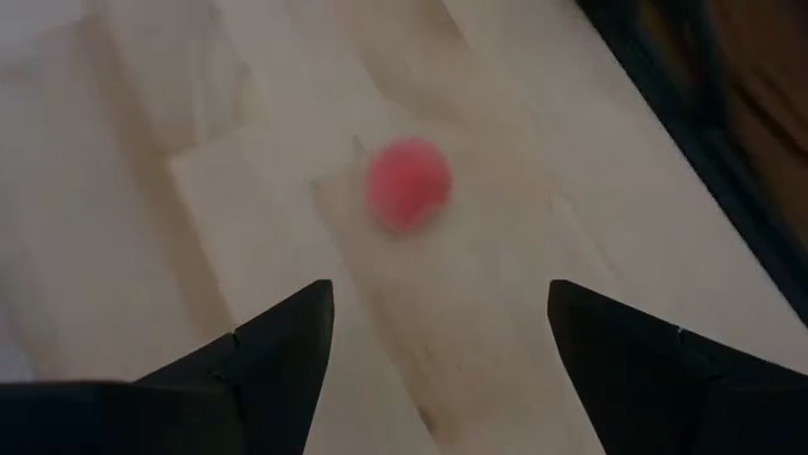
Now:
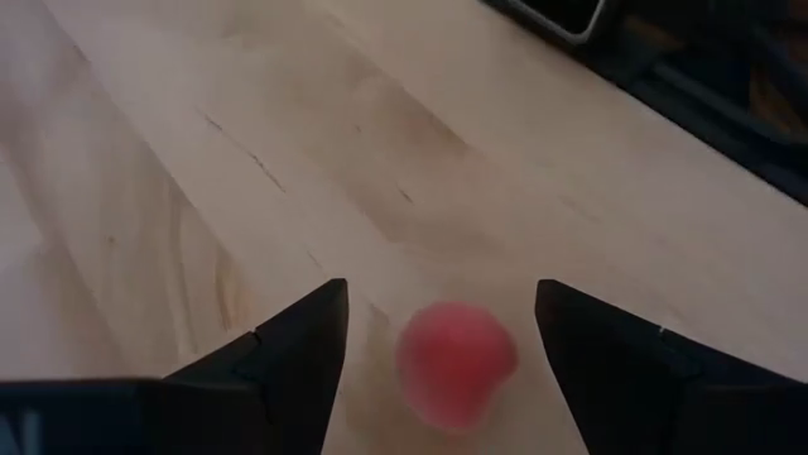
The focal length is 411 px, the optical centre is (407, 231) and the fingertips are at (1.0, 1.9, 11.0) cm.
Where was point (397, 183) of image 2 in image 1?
[400, 57]
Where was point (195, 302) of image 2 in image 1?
[214, 100]
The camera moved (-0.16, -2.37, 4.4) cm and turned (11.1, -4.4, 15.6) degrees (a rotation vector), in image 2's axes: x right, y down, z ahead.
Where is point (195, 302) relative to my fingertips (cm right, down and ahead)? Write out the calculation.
In image 1: (214, 100)
Lens distortion: small
With the camera's turn undone = (214, 100) rotated by (-11.1, 4.4, -15.6) degrees = (240, 234)
Parallax in y = 234 − 302 = -68 px
Pixels from centre = 234 − 231 = 3 px
Depth = (focal length × move down − pixels from centre × move ahead) ÷ parallax = (411 × (-2.37) − 3 × 4.4) ÷ (-68) = (-974.07 − 13.2) ÷ (-68) = -987.27 ÷ (-68) = 14.5 cm
Right of the camera = (x − centre x) × depth ÷ focal length = (195 − 407) × 14.5 ÷ 411 = -7.5 cm
Down from the camera = (y − centre y) × depth ÷ focal length = (302 − 231) × 14.5 ÷ 411 = 2.5 cm
From the fingertips = (right, down, depth) − fingertips = (-7.5, 2.5, 14.5) − (1.0, 1.9, 11.0) = (-8.5, 0.6, 3.5) cm
If I closed now, would that point be between the fingertips? no
